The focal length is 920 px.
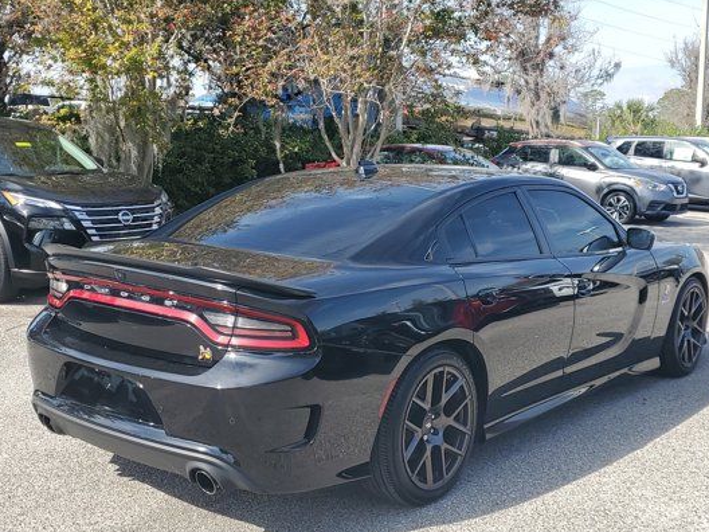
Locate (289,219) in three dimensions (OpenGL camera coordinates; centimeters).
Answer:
(-33, 24, -468)

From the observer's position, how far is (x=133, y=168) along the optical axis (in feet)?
43.3

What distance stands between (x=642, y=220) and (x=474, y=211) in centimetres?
1467

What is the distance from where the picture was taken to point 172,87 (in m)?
13.3

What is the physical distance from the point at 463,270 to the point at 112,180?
5.84 meters

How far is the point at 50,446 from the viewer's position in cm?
486

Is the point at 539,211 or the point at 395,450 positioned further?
the point at 539,211

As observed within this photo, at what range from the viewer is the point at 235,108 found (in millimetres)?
17075

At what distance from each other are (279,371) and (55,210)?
5449mm

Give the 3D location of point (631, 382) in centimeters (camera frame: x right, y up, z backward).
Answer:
(190, -80, -631)

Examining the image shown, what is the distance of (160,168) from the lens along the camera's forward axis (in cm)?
1449

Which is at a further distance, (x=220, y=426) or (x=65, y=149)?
(x=65, y=149)

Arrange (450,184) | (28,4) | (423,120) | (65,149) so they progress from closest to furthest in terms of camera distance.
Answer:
(450,184), (65,149), (28,4), (423,120)

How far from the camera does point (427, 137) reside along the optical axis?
70.4ft

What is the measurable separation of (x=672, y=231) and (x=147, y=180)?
9.29 m

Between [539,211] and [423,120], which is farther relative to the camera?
[423,120]

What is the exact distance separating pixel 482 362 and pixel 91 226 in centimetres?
506

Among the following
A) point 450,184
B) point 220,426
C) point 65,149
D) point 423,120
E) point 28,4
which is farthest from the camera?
point 423,120

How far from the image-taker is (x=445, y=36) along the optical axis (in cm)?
1337

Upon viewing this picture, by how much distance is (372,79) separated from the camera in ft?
42.3

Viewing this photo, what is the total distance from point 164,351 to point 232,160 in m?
12.7

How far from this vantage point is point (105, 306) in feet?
13.1

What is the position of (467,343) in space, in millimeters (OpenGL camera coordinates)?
(529, -360, -4289)
